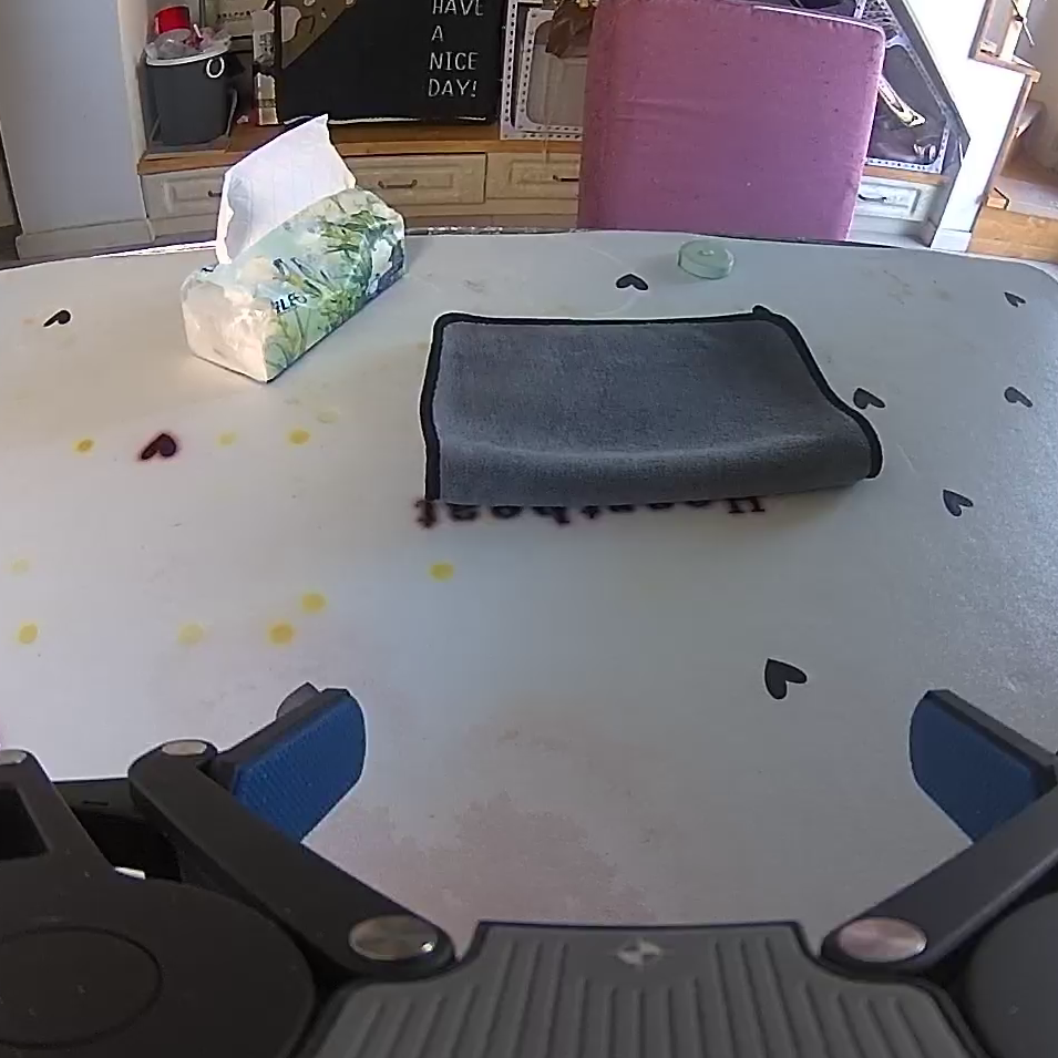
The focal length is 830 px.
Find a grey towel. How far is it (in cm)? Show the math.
Pixel: (639, 406)
Endpoints: (421, 420), (861, 411)
Size in pixels = √((861 - 421)² + (420 - 411)²) = 440 px
True size ≈ 30.0 cm
Distance = focal length · true size / size in pixels = 830 · 30.0 / 440 = 56.6 cm
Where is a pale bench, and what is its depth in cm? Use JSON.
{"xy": [85, 538], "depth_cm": 42.6}
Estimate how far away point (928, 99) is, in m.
2.154
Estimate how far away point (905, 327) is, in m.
0.713
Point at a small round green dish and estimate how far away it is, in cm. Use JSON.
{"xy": [706, 258], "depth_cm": 71.9}
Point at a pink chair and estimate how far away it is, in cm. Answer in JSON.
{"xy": [728, 112], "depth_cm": 184.8}
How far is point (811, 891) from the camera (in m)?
0.356
